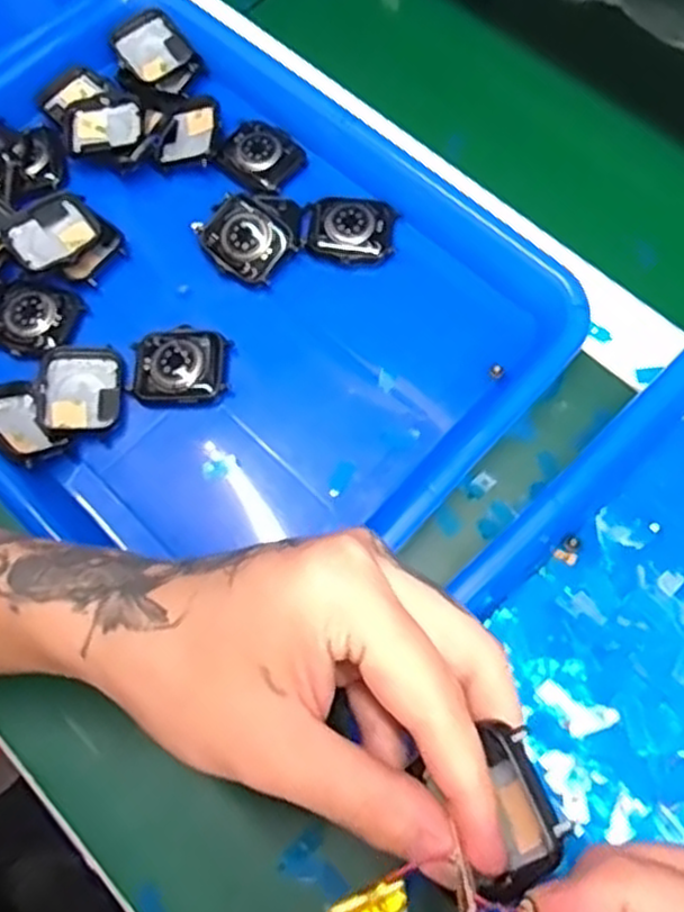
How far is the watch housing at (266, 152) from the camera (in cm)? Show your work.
Opposite edges: (233, 132), (288, 181)
Real size ≈ 4.0 cm
Size in the image = √((288 - 233)² + (181 - 132)²) = 74 px
Focal length ≈ 790 px
Depth = focal length · real size / size in the image = 790 · 4.0 / 74 = 42.7 cm
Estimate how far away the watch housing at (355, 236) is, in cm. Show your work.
Opposite edges: (304, 234), (393, 233)
Real size ≈ 4.6 cm
Size in the image = √((393 - 304)² + (234 - 233)²) = 89 px
Depth = focal length · real size / size in the image = 790 · 4.6 / 89 = 40.8 cm
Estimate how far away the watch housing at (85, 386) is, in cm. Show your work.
Opposite edges: (80, 347), (80, 433)
Real size ≈ 4.0 cm
Size in the image = 433 - 347 = 86 px
Depth = focal length · real size / size in the image = 790 · 4.0 / 86 = 36.7 cm
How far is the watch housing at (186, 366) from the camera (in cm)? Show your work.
Opposite edges: (133, 366), (227, 366)
Real size ≈ 4.4 cm
Size in the image = 227 - 133 = 94 px
Depth = focal length · real size / size in the image = 790 · 4.4 / 94 = 37.0 cm
